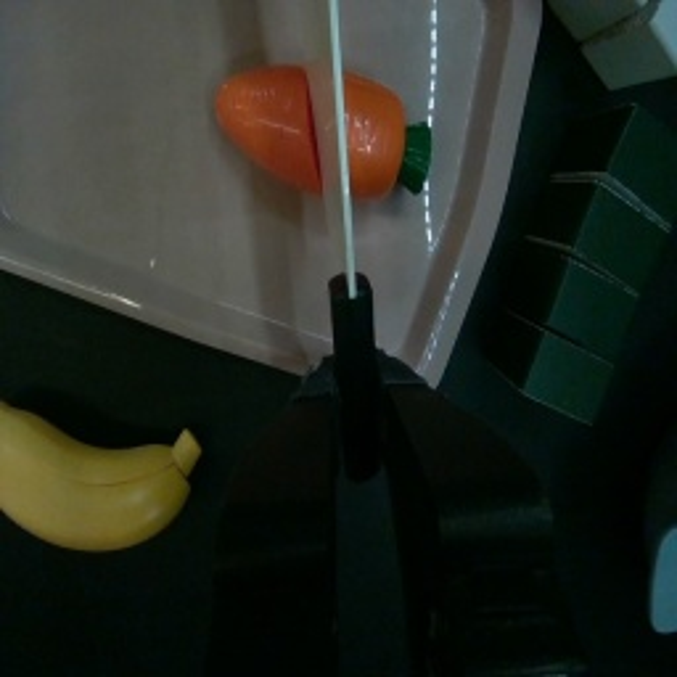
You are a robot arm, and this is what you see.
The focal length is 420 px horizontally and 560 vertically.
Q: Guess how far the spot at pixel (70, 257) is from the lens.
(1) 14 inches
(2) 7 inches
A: 2
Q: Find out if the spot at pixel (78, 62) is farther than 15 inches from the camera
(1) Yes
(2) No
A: 2
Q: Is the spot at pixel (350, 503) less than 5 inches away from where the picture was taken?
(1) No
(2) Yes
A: 1
